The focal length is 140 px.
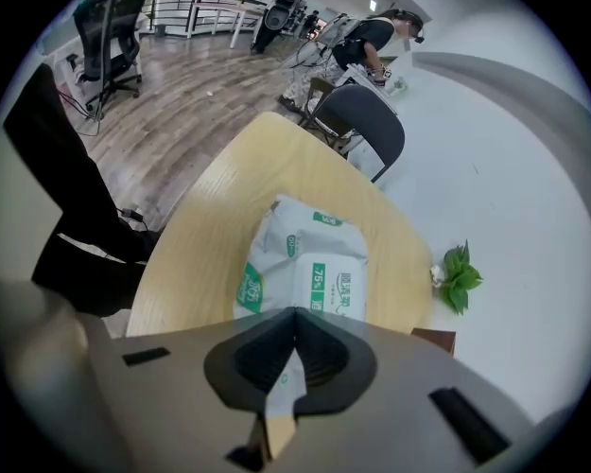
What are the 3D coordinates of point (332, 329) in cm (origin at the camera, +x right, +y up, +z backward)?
(2.0, -5.2, -7.0)

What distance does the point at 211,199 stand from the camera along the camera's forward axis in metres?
0.128

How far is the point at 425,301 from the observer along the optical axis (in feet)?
0.970

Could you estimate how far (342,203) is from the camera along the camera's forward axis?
21.1 cm

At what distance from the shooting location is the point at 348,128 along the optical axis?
0.776 m

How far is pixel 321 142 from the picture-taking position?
0.230m

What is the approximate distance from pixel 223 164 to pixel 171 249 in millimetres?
104

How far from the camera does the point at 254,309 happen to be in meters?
0.099

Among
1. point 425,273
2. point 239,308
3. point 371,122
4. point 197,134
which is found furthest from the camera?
point 197,134

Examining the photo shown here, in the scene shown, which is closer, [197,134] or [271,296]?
[271,296]

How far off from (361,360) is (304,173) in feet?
0.667

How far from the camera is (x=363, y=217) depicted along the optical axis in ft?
0.750

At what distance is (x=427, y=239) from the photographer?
16.97 inches

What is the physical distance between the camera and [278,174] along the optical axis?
0.171m

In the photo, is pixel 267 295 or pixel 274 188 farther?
pixel 274 188

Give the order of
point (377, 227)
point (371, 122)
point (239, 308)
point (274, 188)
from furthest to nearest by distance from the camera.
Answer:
1. point (371, 122)
2. point (377, 227)
3. point (274, 188)
4. point (239, 308)

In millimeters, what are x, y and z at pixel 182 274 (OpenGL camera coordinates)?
(-96, -32, -101)

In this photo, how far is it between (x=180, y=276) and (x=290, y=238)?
100 mm

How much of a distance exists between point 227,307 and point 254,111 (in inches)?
64.74

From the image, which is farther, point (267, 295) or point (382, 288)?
point (382, 288)

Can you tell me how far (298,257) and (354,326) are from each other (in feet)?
0.207

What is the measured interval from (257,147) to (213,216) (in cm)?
11.1

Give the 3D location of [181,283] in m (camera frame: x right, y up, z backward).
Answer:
(-0.097, -0.039, -0.099)
